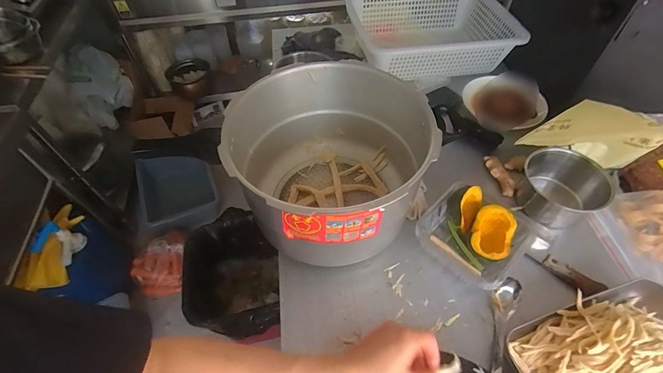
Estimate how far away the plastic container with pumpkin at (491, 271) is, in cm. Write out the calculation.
Edges: (418, 218), (504, 282)
Real size ≈ 19.3 cm
Apparent size = sqrt((504 - 418)^2 + (282 - 218)^2) = 107 px
Focal length ≈ 340 px
Distance from the camera = focal length * real size / apparent size = 340 * 19.3 / 107 = 61.3 cm
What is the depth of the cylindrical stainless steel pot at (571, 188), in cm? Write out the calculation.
Edges: (517, 195), (614, 195)
Real size ≈ 19.3 cm
Apparent size = 614 - 517 = 97 px
Distance from the camera = focal length * real size / apparent size = 340 * 19.3 / 97 = 67.6 cm
